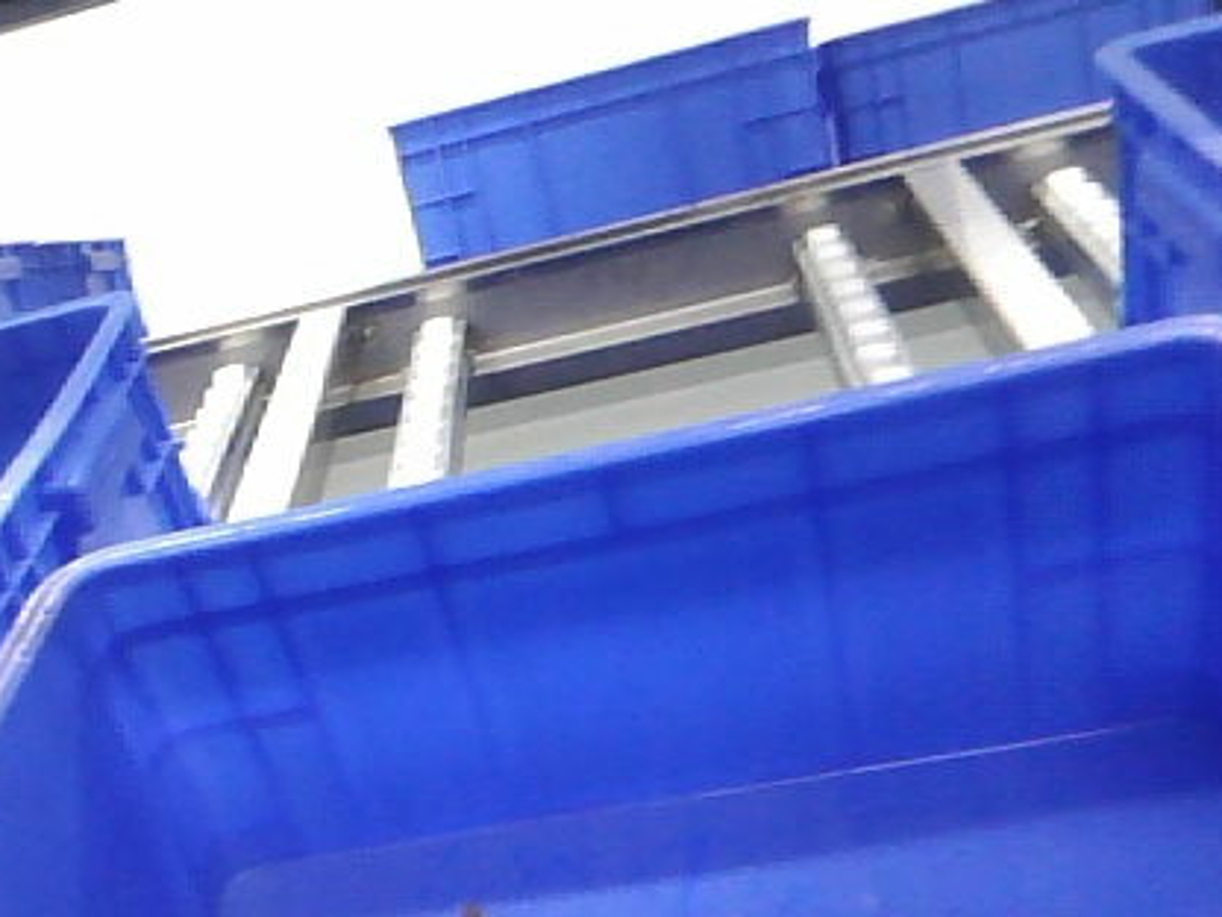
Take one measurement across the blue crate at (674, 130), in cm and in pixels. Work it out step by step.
Actual size: about 41.8 cm
Edges: (409, 199), (815, 93)
Apparent size = sqrt((815 - 409)^2 + (199 - 93)^2) = 420 px
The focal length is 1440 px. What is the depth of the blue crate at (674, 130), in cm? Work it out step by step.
Depth = focal length * actual size / apparent size = 1440 * 41.8 / 420 = 143.3 cm
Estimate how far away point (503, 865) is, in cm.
58.5
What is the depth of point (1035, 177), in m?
1.079
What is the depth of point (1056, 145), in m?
1.080
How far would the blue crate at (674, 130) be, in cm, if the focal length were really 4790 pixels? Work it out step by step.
Depth = focal length * actual size / apparent size = 4790 * 41.8 / 420 = 476.7 cm
